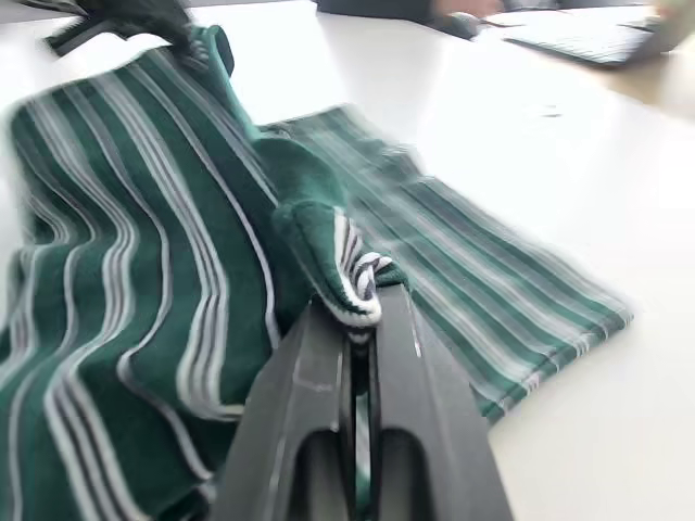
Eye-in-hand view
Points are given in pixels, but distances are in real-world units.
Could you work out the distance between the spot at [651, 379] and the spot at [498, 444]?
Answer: ~9.1 cm
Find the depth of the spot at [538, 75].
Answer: Roughly 45.7 cm.
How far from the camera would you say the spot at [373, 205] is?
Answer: About 25.6 cm from the camera.
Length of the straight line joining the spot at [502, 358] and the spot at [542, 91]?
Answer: I get 40.7 cm.
